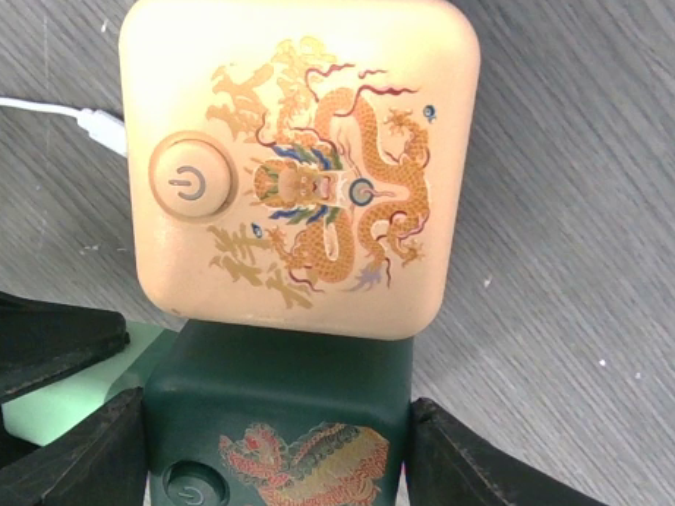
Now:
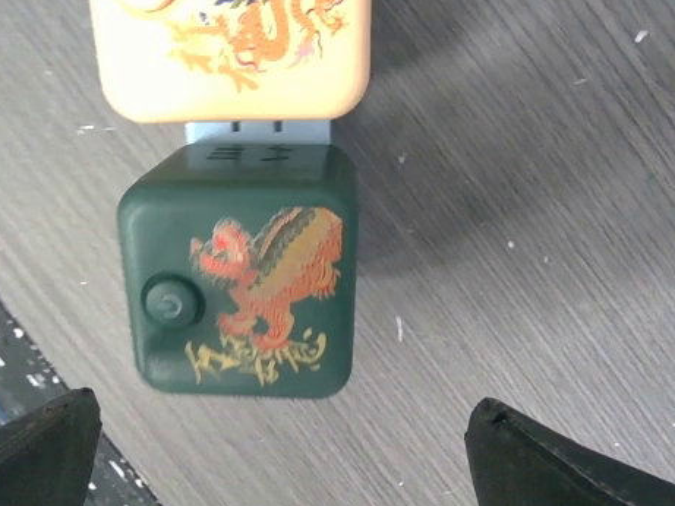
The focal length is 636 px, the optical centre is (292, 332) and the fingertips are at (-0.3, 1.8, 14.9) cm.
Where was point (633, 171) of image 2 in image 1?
out of view
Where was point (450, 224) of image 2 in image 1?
[537, 345]
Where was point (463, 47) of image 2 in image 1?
[564, 175]
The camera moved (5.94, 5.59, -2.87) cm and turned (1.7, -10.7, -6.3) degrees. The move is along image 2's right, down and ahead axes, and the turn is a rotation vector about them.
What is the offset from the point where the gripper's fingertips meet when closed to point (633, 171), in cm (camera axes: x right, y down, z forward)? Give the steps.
Same point in image 1: out of view, so can't triangulate
Estimated depth ≈ 18.1 cm
Right of the camera = (x - centre x) × depth / focal length = (633 - 292) × 18.1 / 636 = 9.7 cm
Down from the camera = (y - centre y) × depth / focal length = (171 - 332) × 18.1 / 636 = -4.6 cm
From the fingertips = (right, down, depth) - fingertips = (9.7, -4.6, 18.1) - (-0.3, 1.8, 14.9) = (10.0, -6.4, 3.2) cm
Between the fingers? no
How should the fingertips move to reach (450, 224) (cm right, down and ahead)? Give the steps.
Same point in image 1: (537, 345)
Lens distortion: small
Corrected for the turn = (537, 345) rotated by (-1.7, 10.7, 6.3) degrees = (682, 403)
Shift in x = 682 - 450 = 232 px
Pixels from centre = 682 - 292 = 390 px
Depth = (focal length × move right - pixels from centre × move ahead) / shift = (636 × 5.94 - 390 × (-2.87)) / 232 = (3777.84 - (-1119.3)) / 232 = 4897.14 / 232 = 21.1 cm
Right of the camera = (x - centre x) × depth / focal length = (450 - 292) × 21.1 / 636 = 5.2 cm
Down from the camera = (y - centre y) × depth / focal length = (224 - 332) × 21.1 / 636 = -3.6 cm
From the fingertips = (right, down, depth) - fingertips = (5.2, -3.6, 21.1) - (-0.3, 1.8, 14.9) = (5.5, -5.4, 6.2) cm
Between the fingers? no
